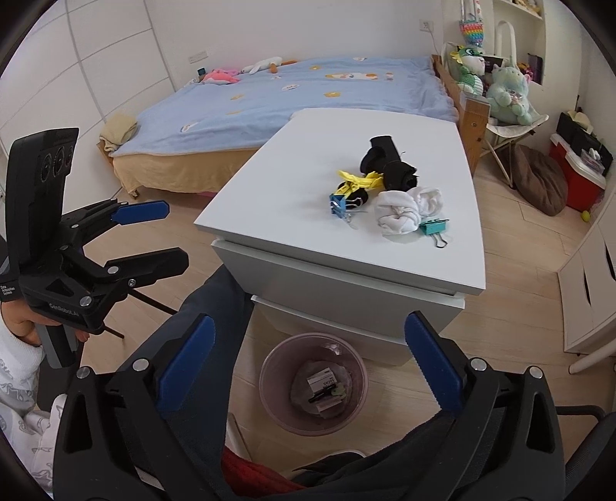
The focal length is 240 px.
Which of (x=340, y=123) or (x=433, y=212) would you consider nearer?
(x=433, y=212)

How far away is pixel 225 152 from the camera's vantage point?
0.703m

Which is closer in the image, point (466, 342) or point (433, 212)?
point (433, 212)

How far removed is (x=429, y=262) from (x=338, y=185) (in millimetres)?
147

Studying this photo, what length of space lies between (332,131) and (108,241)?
1594mm

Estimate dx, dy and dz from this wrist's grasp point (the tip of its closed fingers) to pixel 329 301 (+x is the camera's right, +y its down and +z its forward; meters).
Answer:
(0.029, 0.035, 0.194)

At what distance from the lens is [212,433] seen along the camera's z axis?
221 mm

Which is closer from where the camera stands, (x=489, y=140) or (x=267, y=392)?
(x=267, y=392)

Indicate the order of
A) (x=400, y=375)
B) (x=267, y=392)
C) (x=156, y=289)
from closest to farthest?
(x=267, y=392) → (x=400, y=375) → (x=156, y=289)

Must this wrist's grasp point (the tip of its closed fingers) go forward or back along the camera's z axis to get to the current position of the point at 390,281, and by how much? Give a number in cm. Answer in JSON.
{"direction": "forward", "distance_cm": 11.0}

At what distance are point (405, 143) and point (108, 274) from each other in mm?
398

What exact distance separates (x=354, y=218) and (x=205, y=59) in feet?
7.403

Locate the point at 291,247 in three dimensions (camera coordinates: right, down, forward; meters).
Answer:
(-0.017, -0.002, 0.246)

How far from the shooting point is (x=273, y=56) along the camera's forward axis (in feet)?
4.353

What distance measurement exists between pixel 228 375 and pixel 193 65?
96.25 inches

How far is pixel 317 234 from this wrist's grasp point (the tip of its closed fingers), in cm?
12.5

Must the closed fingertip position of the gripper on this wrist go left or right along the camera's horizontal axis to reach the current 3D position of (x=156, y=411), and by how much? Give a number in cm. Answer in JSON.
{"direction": "left", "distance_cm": 4.4}

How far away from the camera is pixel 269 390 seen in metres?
0.422

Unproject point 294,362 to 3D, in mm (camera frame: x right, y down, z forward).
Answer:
(-33, 274, 529)

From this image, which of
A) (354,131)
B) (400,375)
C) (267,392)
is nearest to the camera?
(354,131)

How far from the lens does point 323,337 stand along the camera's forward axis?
1.458 ft

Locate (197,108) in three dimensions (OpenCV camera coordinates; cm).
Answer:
(-58.2, -74.3, 99.3)

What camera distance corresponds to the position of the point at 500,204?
0.820 metres

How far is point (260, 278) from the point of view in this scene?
351mm

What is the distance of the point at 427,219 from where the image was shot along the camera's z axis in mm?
222

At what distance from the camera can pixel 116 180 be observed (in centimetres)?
152.0

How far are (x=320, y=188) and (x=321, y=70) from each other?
4.128ft
